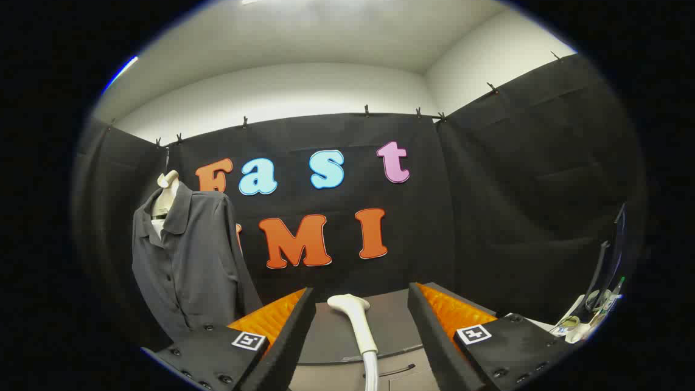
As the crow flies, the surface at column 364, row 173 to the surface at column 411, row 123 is six hundred twenty-nine millimetres.
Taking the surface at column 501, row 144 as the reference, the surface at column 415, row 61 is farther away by six hundred sixty-eight millimetres.
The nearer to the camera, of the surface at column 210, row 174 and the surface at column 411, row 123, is the surface at column 210, row 174.
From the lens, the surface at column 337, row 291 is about one thousand twenty-eight millimetres away.
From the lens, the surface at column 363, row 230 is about one thousand one hundred thirty-one millimetres away.
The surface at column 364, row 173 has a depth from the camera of one thousand two hundred millimetres.
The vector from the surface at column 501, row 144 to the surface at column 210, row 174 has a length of one thousand seven hundred eighty-nine millimetres.
